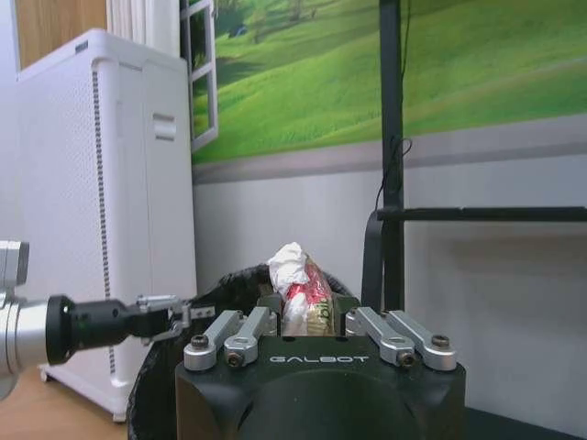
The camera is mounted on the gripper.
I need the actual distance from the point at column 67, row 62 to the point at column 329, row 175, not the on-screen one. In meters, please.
0.804

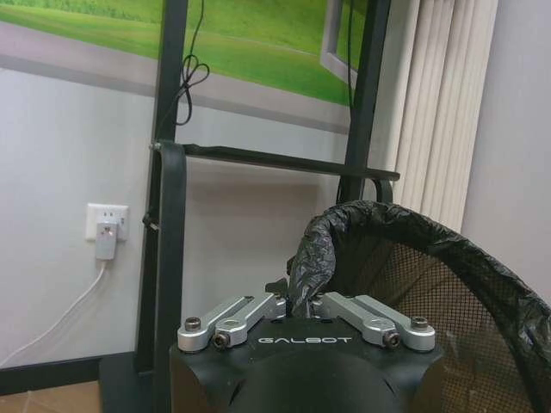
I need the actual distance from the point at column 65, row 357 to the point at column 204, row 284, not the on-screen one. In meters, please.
0.360

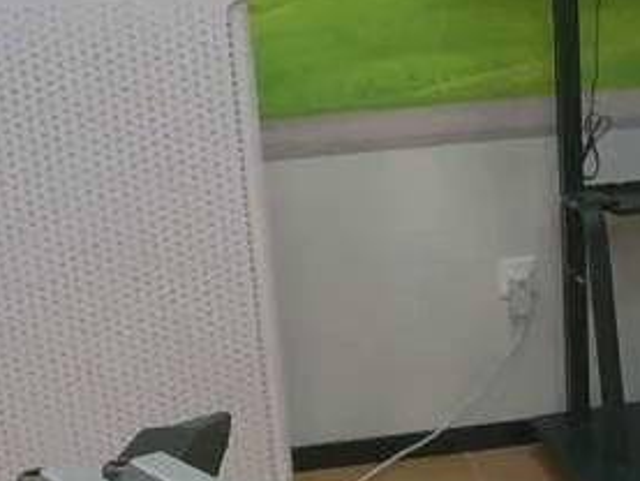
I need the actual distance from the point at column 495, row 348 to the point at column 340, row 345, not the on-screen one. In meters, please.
0.344

